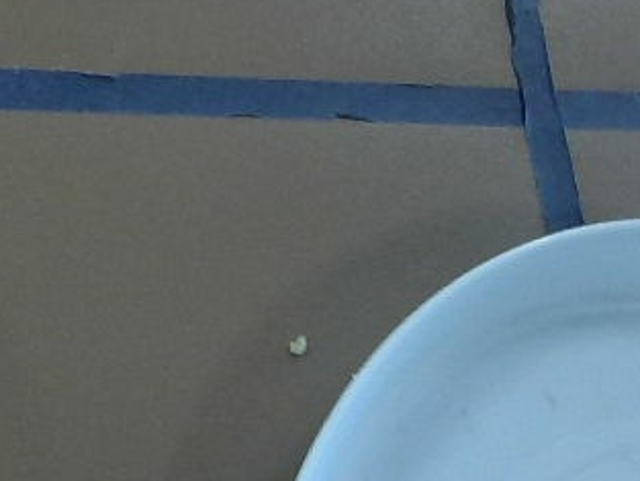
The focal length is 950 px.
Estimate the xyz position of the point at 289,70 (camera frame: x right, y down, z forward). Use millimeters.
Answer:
(-7, -38, 212)

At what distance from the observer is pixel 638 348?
0.196 metres

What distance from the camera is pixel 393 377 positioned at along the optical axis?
17.4 cm

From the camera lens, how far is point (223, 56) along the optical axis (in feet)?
0.684

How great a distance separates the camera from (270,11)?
8.49 inches

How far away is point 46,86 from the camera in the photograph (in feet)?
0.635

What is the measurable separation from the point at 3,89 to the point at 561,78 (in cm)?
13.0

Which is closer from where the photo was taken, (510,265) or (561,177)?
(510,265)

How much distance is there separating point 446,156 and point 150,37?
0.233 feet

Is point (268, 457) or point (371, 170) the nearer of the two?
point (268, 457)

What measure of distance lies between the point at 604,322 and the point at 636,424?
0.066 feet

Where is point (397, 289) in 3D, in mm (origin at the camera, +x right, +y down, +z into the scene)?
(16, 10, 202)

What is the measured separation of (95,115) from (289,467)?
0.266 ft

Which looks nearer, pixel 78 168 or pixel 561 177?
pixel 78 168

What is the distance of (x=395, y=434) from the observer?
0.575 ft

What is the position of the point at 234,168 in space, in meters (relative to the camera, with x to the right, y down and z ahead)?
(-0.018, -0.015, 0.200)

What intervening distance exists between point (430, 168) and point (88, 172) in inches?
2.96

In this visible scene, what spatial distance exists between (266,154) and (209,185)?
1.5cm

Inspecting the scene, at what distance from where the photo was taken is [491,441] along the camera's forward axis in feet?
0.600

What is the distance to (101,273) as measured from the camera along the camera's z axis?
185 millimetres

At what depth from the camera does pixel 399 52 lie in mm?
222
